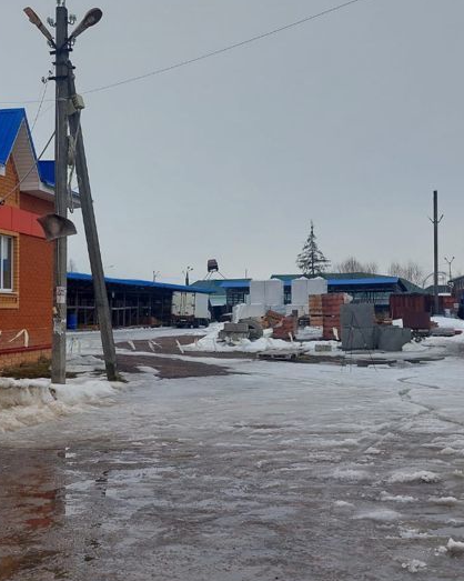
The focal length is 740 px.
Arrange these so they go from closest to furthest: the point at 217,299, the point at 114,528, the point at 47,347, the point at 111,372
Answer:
the point at 114,528 → the point at 111,372 → the point at 47,347 → the point at 217,299

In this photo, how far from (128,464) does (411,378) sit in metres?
11.6

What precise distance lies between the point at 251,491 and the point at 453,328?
118ft

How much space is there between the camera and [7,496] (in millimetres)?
7110

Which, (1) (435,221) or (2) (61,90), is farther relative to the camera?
(1) (435,221)

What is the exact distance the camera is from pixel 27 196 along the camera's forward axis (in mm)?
19213

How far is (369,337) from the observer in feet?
90.7

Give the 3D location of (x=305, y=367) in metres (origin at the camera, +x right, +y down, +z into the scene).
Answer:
(2.12, 2.19, 21.75)

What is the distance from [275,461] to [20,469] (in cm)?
287

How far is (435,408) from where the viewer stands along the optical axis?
43.2ft

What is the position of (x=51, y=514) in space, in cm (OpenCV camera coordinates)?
(-154, 190, 641)

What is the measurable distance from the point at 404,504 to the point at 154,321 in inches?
1914

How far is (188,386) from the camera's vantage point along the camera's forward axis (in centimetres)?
1689

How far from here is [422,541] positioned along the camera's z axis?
560 centimetres

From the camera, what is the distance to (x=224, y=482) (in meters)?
7.61

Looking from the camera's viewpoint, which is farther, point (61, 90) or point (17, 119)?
point (17, 119)

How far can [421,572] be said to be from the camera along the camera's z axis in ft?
16.3

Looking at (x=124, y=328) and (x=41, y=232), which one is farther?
(x=124, y=328)

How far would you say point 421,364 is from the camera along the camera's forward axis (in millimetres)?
22850

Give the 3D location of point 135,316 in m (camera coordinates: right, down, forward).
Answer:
(-7.08, 1.85, 54.68)

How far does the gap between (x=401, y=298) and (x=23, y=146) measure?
78.2ft

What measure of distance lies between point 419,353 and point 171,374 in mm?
11085

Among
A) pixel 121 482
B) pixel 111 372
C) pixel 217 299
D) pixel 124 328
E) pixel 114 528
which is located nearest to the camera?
pixel 114 528
